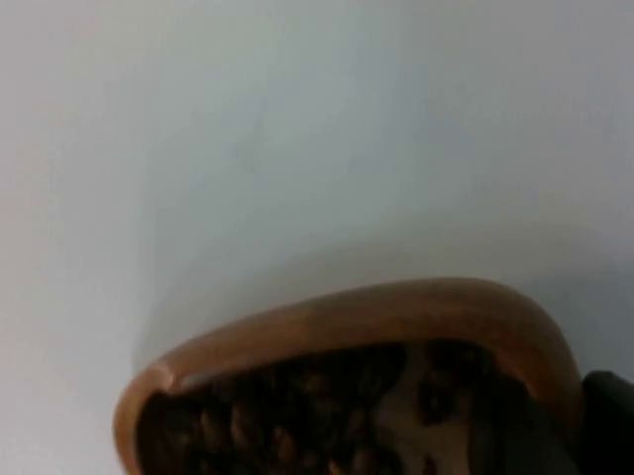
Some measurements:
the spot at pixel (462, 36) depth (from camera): 133 millimeters
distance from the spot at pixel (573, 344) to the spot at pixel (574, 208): 30 millimeters
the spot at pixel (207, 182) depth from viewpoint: 143 millimeters
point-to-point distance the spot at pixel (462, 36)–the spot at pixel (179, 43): 64 millimeters
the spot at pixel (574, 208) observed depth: 132 millimeters
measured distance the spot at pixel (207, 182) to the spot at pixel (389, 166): 43 millimeters
